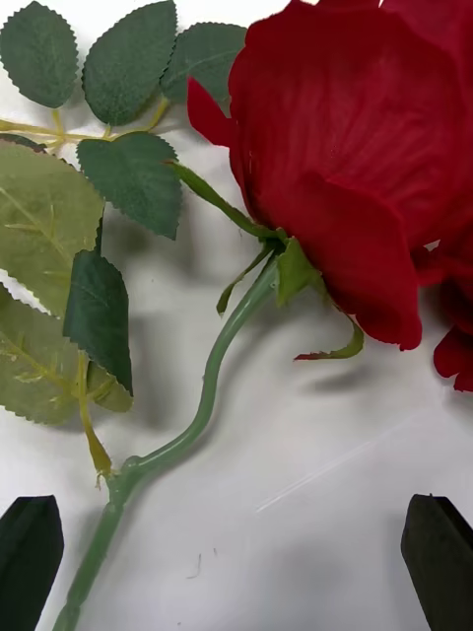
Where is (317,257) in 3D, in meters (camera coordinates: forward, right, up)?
(0.103, 0.022, 0.015)

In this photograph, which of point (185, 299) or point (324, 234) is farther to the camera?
point (185, 299)

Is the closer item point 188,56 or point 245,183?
point 245,183

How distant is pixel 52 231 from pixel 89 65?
0.254 feet

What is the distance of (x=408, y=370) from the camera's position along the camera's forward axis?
0.139 metres

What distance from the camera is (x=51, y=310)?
0.135 meters

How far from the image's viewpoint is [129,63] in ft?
0.493

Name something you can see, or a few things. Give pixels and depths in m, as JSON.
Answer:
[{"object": "rose stem", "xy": [207, 395], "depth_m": 0.129}, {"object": "bloom", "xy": [364, 148], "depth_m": 0.086}]

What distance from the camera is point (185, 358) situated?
13.6cm

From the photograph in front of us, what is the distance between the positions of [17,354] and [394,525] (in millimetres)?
137

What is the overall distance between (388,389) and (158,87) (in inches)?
5.80

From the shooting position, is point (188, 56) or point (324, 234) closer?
point (324, 234)

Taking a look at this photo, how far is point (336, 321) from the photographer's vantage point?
14.2 cm

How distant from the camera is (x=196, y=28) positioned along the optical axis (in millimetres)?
154

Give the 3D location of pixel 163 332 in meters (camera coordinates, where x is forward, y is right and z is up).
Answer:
(0.138, -0.025, -0.006)

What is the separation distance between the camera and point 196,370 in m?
0.135

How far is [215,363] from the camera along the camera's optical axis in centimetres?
13.0

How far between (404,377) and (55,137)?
0.529 feet
